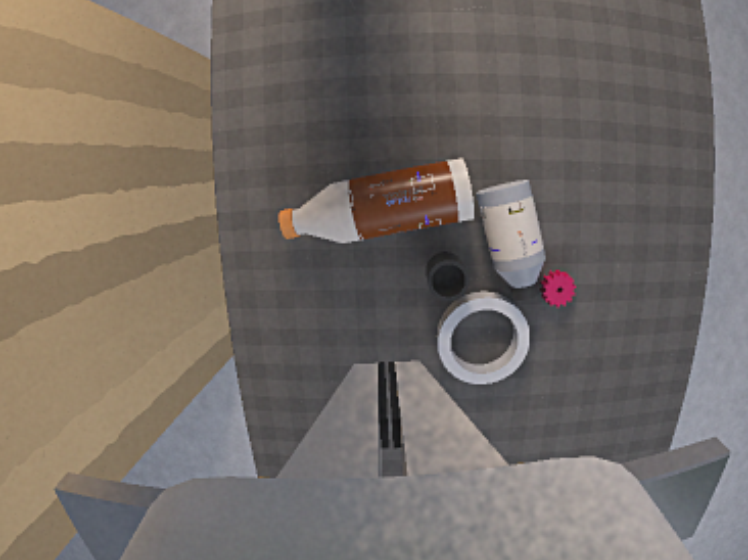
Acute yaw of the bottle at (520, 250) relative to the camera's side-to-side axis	74°
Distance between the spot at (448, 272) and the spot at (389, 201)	11.3 cm
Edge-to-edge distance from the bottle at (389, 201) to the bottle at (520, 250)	0.8 cm
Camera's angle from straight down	15°
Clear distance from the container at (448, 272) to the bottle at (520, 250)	2.9 cm
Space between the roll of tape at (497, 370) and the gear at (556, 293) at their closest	3.0 cm
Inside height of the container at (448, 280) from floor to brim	3.8 cm
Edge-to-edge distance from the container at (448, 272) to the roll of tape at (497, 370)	1.5 cm
